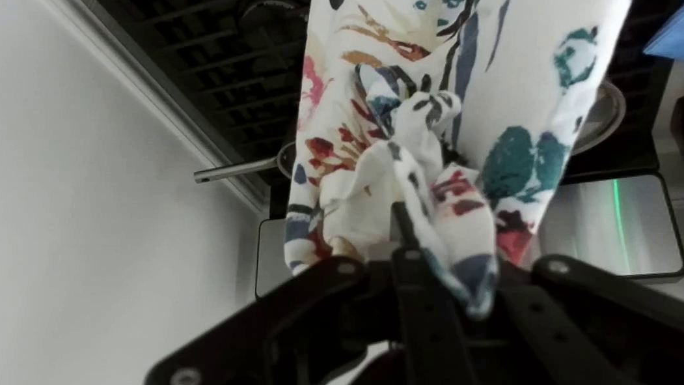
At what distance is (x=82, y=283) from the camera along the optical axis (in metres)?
0.664

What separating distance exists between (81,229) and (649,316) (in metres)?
0.719

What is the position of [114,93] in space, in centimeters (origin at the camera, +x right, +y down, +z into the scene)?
(-37.1, -16.2, 77.0)

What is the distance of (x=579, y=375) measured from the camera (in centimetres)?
7.8

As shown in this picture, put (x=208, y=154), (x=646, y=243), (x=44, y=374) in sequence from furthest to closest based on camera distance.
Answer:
(x=208, y=154) → (x=646, y=243) → (x=44, y=374)

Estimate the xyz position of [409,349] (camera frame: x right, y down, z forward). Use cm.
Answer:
(1.2, 2.8, 8.6)

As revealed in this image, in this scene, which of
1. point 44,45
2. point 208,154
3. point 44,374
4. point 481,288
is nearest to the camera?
point 481,288

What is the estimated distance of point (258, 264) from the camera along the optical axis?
39.48 inches

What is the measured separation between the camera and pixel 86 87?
28.31 inches

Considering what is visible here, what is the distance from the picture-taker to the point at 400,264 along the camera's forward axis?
12.4cm

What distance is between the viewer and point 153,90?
2.742 ft

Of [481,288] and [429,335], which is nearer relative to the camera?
[429,335]

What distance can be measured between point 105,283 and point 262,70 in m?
0.408

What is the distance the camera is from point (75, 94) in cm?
69.6

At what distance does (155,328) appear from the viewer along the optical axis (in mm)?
784

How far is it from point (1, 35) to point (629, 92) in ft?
3.017

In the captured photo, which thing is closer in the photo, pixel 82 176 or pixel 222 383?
pixel 222 383

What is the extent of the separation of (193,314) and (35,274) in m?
0.325

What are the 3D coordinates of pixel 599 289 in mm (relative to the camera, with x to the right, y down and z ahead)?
(59, 22, 112)

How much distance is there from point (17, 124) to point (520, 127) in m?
0.664

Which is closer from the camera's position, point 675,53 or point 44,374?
point 44,374

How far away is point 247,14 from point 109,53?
0.816ft

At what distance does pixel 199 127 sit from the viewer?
933 millimetres
